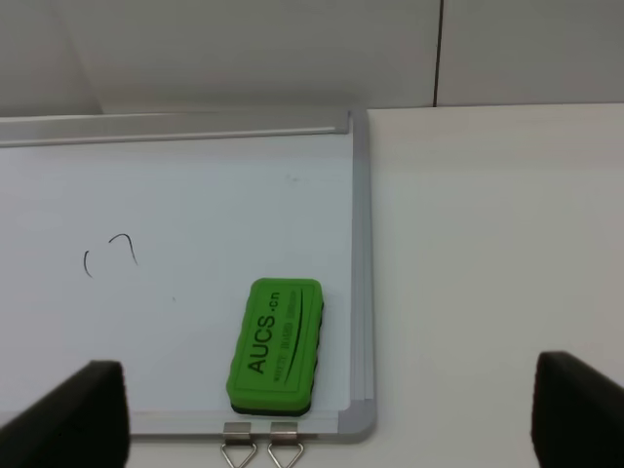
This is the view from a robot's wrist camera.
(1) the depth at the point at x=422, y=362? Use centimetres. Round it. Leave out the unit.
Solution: 44
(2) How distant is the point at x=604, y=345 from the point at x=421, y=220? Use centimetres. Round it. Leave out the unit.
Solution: 18
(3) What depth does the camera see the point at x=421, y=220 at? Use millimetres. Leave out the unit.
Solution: 538
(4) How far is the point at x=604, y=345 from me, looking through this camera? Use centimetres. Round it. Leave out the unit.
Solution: 44
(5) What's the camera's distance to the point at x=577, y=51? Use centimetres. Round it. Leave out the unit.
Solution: 63
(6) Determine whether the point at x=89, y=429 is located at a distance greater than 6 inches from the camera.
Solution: nope
